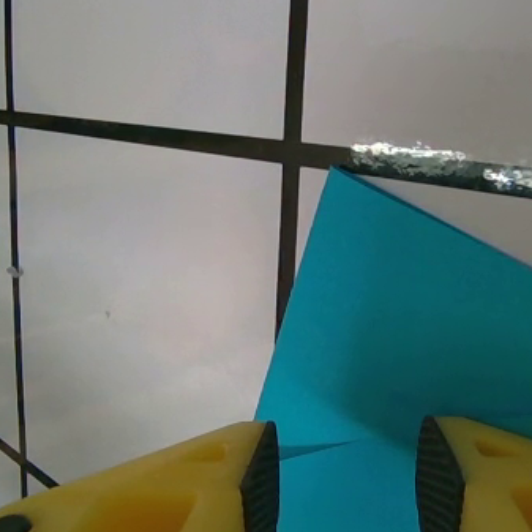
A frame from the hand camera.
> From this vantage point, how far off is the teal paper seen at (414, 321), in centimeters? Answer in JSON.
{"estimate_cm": 9.1}
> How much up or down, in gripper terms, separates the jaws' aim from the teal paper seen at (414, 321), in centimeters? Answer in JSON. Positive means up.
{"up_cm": 1.9}
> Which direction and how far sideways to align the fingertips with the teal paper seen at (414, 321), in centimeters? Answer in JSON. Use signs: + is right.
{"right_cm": 0.9}
